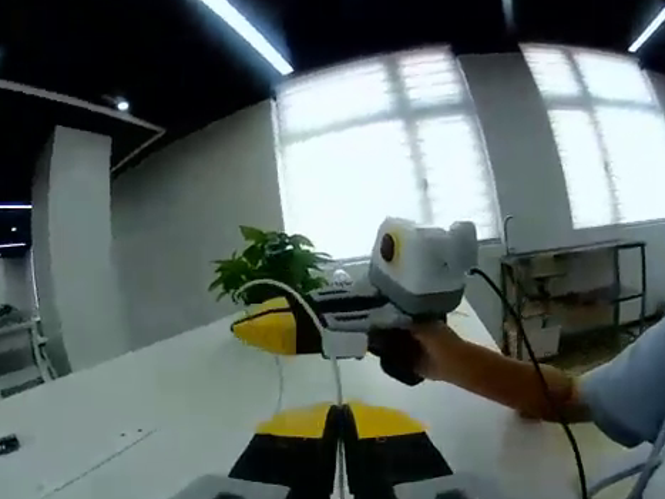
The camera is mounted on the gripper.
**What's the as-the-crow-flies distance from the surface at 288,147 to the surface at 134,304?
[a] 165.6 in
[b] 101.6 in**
[b] 101.6 in

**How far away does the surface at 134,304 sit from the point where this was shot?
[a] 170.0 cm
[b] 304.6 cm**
[b] 304.6 cm

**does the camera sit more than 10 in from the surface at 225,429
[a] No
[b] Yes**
[b] Yes

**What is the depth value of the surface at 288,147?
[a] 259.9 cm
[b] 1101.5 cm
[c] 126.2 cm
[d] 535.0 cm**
[a] 259.9 cm

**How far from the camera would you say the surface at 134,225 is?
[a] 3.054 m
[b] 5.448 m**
[a] 3.054 m

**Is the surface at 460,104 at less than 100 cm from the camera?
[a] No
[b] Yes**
[a] No

